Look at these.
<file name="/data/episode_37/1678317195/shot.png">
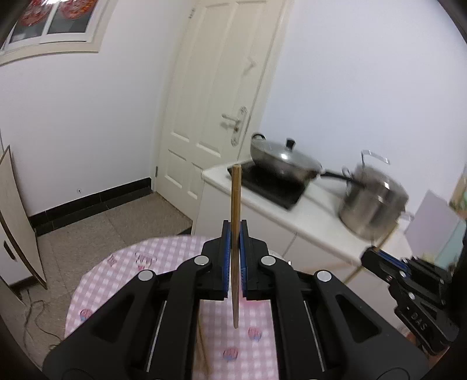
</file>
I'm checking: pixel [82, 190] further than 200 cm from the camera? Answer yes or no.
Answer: no
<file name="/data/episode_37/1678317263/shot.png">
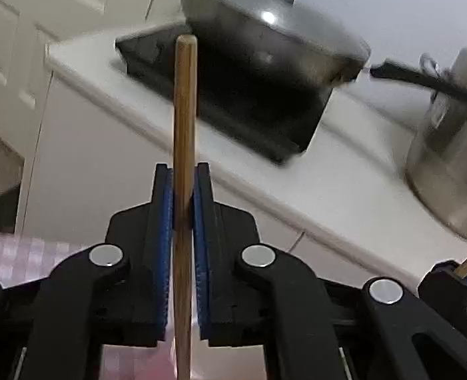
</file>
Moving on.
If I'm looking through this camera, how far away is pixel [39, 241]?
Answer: approx. 36 cm
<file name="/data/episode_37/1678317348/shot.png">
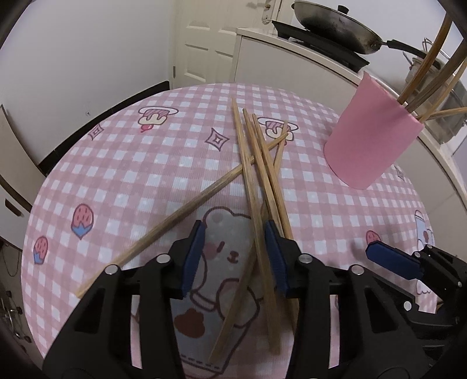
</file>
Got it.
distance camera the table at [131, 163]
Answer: approx. 15 cm
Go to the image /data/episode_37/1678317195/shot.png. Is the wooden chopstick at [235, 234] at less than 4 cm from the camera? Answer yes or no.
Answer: no
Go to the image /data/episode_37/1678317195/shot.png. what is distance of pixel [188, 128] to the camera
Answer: approx. 133 cm
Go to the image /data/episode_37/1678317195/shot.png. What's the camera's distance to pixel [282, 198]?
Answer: approx. 58 cm
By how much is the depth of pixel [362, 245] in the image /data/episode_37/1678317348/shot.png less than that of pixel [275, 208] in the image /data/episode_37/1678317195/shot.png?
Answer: 46 cm
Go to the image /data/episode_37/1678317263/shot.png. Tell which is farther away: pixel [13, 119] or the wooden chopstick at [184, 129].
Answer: pixel [13, 119]
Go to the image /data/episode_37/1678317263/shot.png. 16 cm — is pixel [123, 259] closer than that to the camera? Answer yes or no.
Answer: yes
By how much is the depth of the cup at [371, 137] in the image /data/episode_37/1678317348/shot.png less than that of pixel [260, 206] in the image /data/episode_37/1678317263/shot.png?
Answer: 34 cm
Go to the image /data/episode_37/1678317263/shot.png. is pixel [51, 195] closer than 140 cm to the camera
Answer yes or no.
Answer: yes
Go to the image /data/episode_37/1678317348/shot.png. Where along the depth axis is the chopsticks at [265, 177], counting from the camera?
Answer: approx. 15 cm
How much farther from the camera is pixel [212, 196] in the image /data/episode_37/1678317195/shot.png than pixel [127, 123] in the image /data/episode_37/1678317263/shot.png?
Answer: 18 cm
